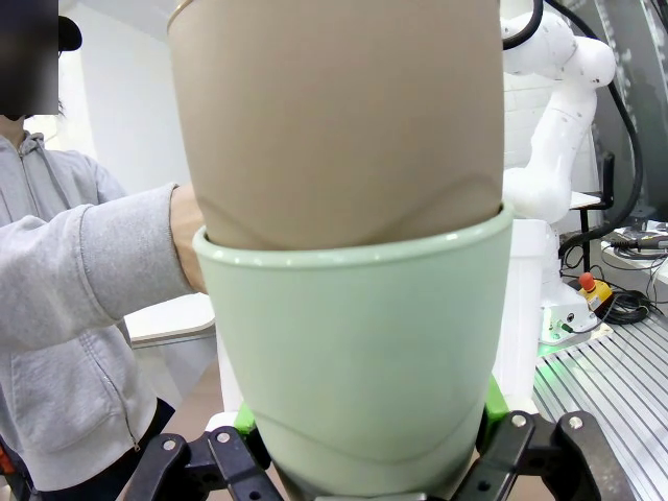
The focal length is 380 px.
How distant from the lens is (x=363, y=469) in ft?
0.262

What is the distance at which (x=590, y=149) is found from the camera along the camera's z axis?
3.308 meters

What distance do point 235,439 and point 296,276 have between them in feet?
0.193

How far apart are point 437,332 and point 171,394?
2.296 meters

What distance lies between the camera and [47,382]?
43.2cm

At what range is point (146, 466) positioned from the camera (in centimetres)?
7.7

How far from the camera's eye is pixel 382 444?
0.076m

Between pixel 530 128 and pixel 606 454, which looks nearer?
pixel 606 454

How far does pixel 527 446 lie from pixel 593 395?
2.265 feet

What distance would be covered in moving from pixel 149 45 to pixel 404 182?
10.080ft

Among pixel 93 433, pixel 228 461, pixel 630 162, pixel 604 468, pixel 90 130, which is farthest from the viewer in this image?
pixel 630 162

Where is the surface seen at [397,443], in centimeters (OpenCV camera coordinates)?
(1.3, 4.1, 7.7)

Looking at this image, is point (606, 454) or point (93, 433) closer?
point (606, 454)

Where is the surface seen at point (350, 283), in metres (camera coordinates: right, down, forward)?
(0.002, 0.004, 0.061)

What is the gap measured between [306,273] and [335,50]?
36 millimetres

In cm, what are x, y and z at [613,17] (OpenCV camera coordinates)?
(240.9, -209.8, 214.2)

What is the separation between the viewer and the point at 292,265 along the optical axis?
6.2 cm

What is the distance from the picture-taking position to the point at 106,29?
1.752m

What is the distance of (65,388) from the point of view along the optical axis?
454 millimetres

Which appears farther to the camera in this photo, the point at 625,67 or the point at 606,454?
the point at 625,67

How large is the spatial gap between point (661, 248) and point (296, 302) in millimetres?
1178

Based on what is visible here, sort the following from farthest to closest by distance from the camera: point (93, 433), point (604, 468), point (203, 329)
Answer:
1. point (203, 329)
2. point (93, 433)
3. point (604, 468)

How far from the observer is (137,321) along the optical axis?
4.238ft
